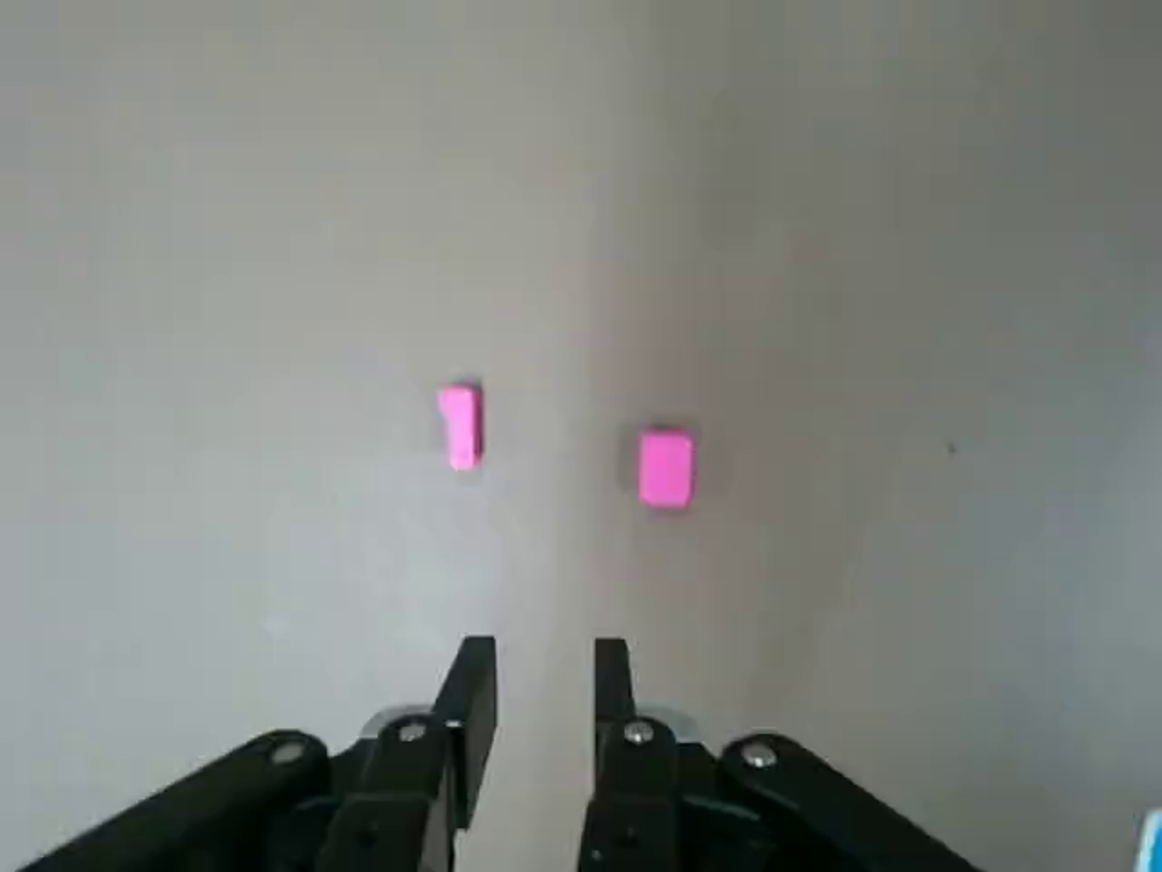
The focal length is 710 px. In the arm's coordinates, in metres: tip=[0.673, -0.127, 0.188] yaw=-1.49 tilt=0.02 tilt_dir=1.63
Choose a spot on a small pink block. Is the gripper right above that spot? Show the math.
Small pink block: pixel (667, 449)
Where the gripper would land: (581, 500)
Gap right in the image ≈ 0.040 m
Gap up in the image ≈ 0.026 m
Image right, in the arm's axes = (cos(yaw), sin(yaw)) = (cos(-1.49), sin(-1.49)) = (0.081, -0.997)
Image up, in the arm's axes = (-sin(yaw), cos(yaw)) = (0.997, 0.081)
Move = gap right × image right + gap up × image up = 0.040 × (0.081, -0.997) + 0.026 × (0.997, 0.081) = (0.029, -0.038) m
Target = tip + move = (0.673, -0.127) + (0.029, -0.038) = (0.702, -0.165) m
Distance to move = √(0.029² + (-0.038)²) = 0.048 m
Lined up (within 0.02 m)? 0.048 ≥ 0.02, so no
